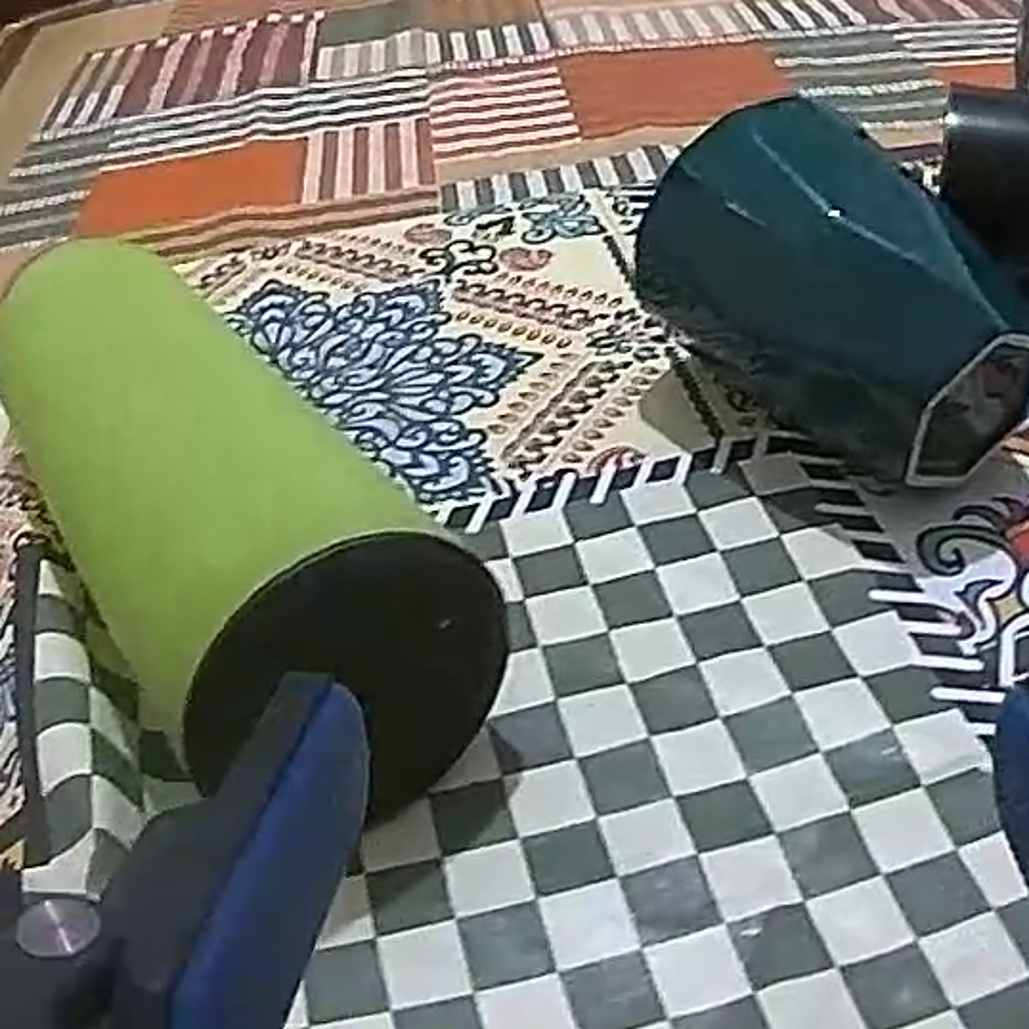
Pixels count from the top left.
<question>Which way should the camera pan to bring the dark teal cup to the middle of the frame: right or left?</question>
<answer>Right.</answer>
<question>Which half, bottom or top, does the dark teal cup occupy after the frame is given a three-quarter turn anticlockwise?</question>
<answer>Bottom.</answer>
